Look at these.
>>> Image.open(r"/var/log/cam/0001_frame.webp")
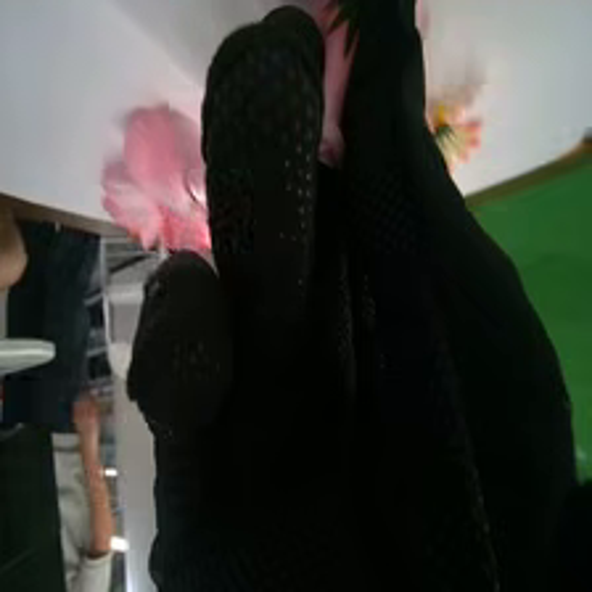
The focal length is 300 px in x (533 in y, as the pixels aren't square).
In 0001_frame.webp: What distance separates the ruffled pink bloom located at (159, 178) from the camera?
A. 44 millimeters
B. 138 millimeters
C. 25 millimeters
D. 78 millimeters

B

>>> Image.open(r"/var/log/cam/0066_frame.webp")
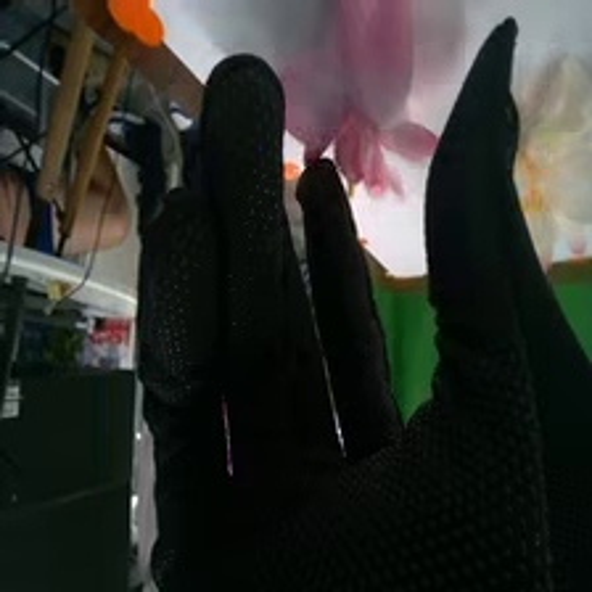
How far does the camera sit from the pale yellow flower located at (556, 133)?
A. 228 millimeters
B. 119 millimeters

B

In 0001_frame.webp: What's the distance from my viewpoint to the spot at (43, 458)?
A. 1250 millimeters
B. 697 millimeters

B

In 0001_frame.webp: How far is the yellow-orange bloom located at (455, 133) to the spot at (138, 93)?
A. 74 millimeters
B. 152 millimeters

B

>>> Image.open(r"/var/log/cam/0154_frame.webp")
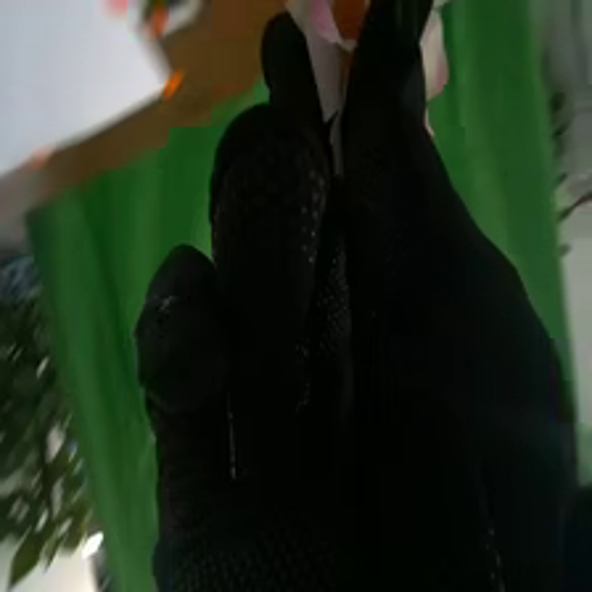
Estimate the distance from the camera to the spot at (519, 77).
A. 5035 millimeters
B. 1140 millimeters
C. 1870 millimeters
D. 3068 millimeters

B

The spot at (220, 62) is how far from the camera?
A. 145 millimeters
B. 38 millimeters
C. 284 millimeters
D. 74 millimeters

C

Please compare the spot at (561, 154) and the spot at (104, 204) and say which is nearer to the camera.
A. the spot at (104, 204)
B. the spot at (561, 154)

A

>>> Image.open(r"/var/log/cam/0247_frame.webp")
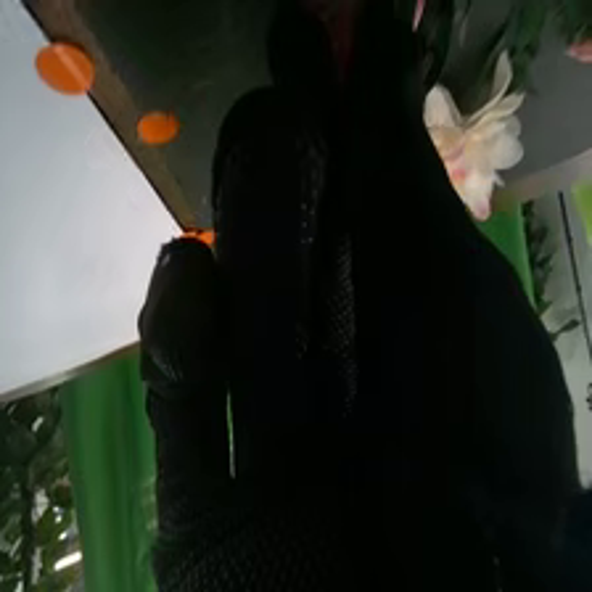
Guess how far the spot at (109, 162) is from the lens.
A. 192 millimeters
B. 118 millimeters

B

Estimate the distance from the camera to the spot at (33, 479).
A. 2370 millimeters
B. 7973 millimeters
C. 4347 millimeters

A

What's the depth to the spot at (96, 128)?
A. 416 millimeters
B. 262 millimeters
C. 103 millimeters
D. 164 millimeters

C

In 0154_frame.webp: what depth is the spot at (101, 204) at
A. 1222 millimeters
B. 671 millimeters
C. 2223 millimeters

A

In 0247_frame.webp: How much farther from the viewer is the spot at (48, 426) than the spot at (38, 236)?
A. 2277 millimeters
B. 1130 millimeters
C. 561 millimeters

A

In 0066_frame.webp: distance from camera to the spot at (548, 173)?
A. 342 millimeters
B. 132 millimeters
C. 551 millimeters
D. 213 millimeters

B

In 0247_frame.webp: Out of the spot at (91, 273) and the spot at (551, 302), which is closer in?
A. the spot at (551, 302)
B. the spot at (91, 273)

B

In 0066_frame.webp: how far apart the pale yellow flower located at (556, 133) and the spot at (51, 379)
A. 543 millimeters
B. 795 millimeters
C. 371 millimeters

B

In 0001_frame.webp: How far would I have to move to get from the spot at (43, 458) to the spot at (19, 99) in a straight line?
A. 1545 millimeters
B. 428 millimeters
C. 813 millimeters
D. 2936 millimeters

C

